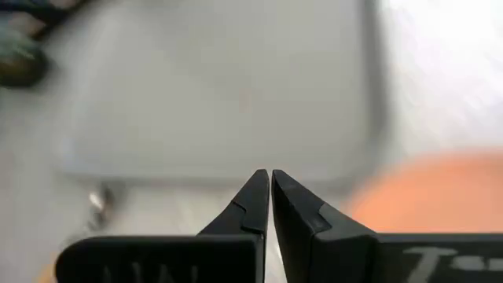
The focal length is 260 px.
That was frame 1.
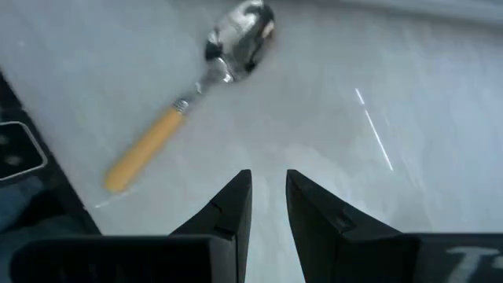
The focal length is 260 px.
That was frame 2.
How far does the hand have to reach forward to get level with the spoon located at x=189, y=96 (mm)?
Roughly 105 millimeters.
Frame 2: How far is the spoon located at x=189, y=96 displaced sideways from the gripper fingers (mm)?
For the spoon located at x=189, y=96: 59 millimeters to the left.
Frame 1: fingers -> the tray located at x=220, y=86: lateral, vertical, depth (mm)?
48 millimeters to the left, 7 millimeters up and 225 millimeters forward.
